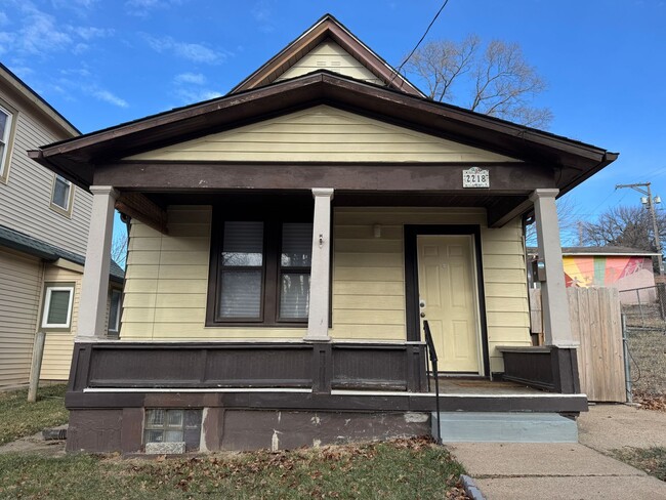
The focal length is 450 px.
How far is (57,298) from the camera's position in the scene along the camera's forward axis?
11.1m

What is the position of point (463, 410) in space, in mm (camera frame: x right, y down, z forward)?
(1360, 1669, 4641)

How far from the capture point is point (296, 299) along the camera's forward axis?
643 cm

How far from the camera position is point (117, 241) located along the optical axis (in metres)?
34.7

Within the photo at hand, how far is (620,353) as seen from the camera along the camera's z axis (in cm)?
668

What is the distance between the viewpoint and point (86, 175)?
5.61 metres

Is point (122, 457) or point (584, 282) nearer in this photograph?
point (122, 457)

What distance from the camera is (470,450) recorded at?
4.07 m

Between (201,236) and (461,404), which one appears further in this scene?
(201,236)

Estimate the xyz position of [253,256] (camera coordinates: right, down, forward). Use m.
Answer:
(-1.16, 0.10, 6.54)

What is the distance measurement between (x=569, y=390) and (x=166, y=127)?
5.27m

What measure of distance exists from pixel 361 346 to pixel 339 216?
2.36m

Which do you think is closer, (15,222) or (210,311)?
(210,311)

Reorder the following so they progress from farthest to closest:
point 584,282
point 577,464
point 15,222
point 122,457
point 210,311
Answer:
point 584,282 > point 15,222 > point 210,311 > point 122,457 > point 577,464

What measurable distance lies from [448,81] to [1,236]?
61.8 feet

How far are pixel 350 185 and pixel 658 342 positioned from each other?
1065 centimetres

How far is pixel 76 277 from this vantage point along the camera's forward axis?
440 inches

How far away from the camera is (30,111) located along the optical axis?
1132 centimetres

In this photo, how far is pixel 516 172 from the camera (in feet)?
17.2

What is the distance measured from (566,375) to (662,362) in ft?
21.5

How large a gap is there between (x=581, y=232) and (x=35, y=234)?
43.5m

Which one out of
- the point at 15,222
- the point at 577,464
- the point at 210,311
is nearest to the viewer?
the point at 577,464

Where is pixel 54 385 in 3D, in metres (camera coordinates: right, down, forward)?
(-6.42, 3.14, 10.30)
